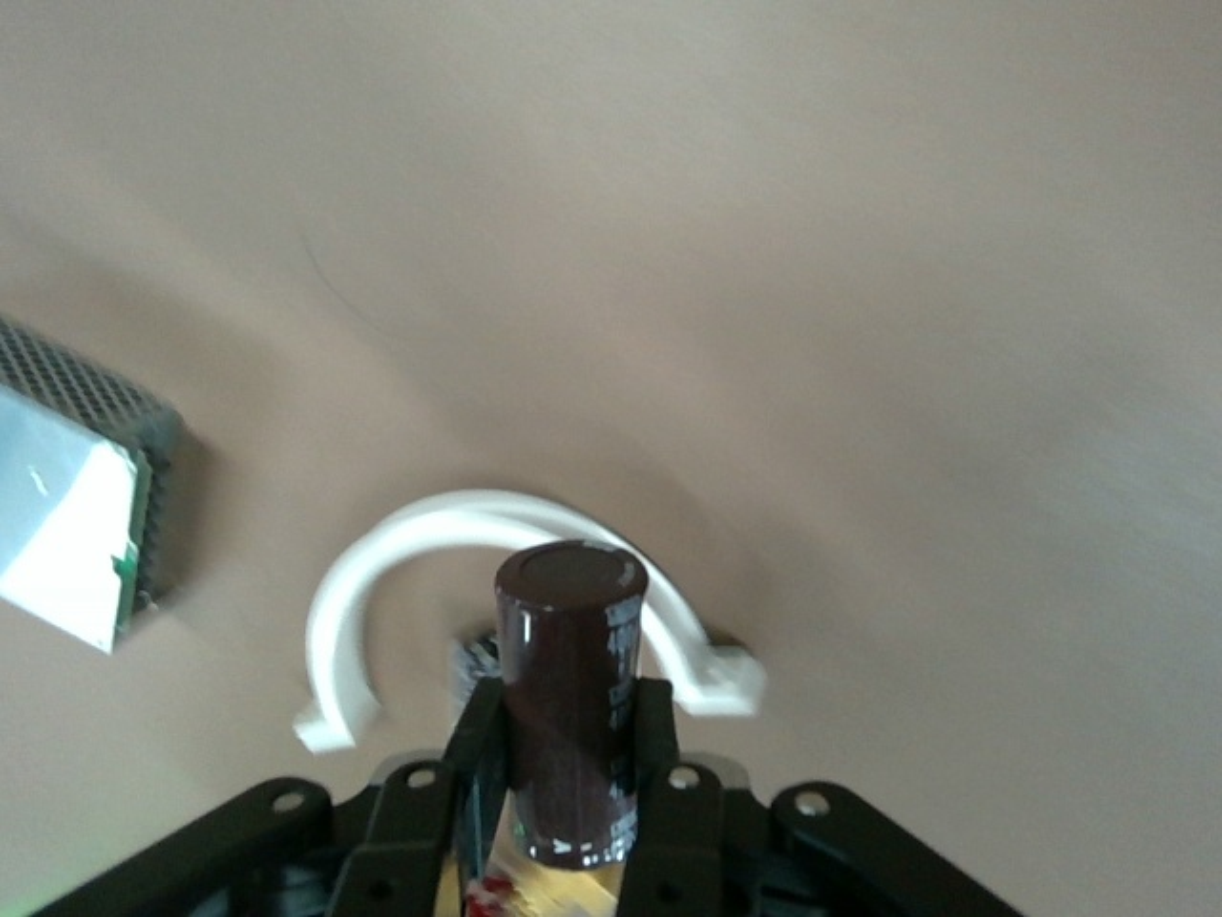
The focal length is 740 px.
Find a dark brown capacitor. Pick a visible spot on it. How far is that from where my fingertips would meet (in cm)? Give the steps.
Where the fingertips would meet: at (570, 746), depth ≈ 16.4 cm
Dark brown capacitor: at (569, 597), depth ≈ 13.4 cm
Ahead = object depth - fingertip depth = 13.4 - 16.4 = -3.0 cm
Right of the fingertips ≈ 0.2 cm
Down from the fingertips ≈ -3.9 cm
Total distance = sqrt(ahead^2 + right^2 + down^2) = sqrt((-3.0)^2 + 0.2^2 + (-3.9)^2) = 4.9 cm
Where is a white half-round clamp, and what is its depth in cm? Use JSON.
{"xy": [718, 679], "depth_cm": 27.3}
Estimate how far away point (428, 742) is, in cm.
33.8
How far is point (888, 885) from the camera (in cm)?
9.2
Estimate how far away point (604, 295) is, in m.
0.24
